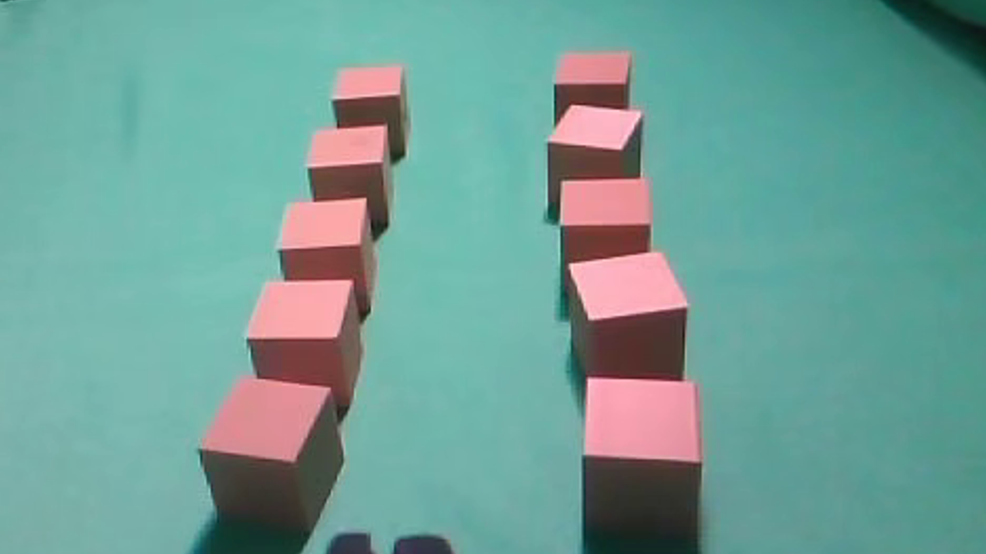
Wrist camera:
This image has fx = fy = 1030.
More than 3 inches wide: is that true of the pink cube near x=272, y=458? Answer yes or no.
no

Depth-wise, the reddish-pink cube near x=325, y=236 or the pink cube near x=272, y=458: which comes first?
pink cube

